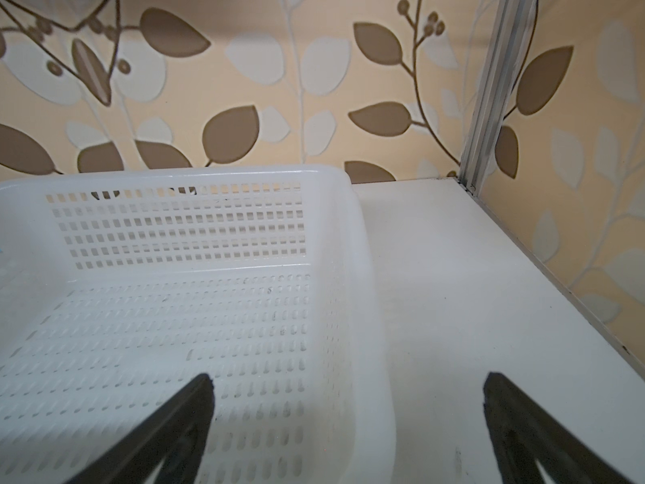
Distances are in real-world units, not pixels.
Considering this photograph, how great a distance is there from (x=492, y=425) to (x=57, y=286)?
40.2cm

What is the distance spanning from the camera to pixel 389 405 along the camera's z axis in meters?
0.105

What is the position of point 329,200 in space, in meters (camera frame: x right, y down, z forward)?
(0.009, -0.038, 0.263)

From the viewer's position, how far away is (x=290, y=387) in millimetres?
218

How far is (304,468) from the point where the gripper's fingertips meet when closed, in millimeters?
120

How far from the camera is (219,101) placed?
43.6 cm

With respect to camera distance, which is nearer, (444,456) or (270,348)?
(444,456)

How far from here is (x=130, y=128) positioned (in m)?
0.457

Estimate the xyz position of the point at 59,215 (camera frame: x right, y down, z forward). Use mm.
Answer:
(-261, -26, 300)

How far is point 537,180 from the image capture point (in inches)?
14.28

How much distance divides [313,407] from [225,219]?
0.192 meters

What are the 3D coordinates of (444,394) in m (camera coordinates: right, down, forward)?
(0.091, 0.105, 0.195)

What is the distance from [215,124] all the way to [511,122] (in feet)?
1.568

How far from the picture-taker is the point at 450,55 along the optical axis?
1.313 feet

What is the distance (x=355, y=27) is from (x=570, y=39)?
27.3 cm

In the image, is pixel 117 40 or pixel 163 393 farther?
pixel 117 40

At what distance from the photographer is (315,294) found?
282 millimetres

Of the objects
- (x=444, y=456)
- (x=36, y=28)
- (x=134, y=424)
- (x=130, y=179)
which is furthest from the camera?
(x=36, y=28)

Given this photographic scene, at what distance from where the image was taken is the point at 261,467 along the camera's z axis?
0.595 feet

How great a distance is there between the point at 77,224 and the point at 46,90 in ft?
0.860

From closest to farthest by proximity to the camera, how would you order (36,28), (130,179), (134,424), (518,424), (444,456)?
(518,424) < (444,456) < (134,424) < (130,179) < (36,28)

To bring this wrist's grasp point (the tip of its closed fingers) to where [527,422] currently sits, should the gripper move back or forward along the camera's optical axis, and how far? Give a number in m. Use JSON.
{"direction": "back", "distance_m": 0.026}

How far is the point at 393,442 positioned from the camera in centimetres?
9.6

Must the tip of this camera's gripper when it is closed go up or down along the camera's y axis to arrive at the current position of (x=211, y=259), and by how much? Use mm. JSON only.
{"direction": "up", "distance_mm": 30}

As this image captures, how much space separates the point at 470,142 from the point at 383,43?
0.723 feet

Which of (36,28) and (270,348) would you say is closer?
(270,348)

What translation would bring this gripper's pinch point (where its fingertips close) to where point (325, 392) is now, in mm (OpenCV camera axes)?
(-5, 53, 104)
